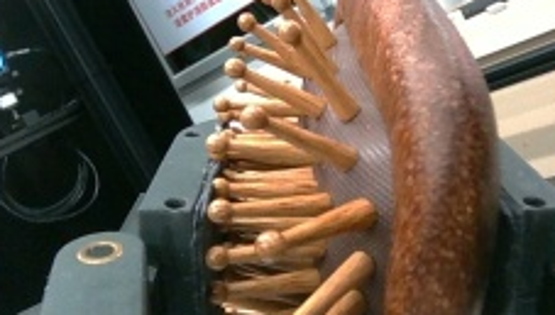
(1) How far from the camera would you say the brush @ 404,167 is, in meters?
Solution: 0.073 m
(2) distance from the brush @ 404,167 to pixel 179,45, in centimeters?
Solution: 157.6 cm
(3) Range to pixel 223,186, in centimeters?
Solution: 9.4 cm
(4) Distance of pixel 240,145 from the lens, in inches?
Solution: 4.0 in
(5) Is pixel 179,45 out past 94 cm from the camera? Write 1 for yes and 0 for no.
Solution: 1
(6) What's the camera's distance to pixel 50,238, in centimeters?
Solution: 140.5 cm
